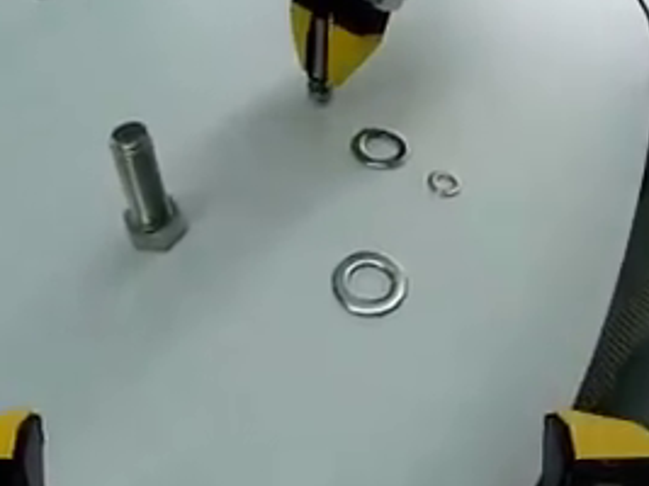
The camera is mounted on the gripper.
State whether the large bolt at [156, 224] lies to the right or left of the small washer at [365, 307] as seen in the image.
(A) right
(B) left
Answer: B
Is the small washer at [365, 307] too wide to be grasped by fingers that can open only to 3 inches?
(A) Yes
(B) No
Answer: B
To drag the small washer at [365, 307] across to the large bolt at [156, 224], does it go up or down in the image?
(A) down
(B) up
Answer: B
